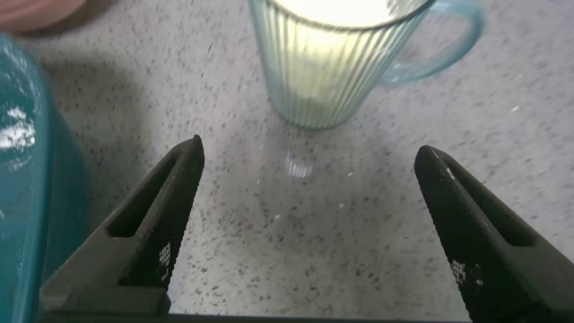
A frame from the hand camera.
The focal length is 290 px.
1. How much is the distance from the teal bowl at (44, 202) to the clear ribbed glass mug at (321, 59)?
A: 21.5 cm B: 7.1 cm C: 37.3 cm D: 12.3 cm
D
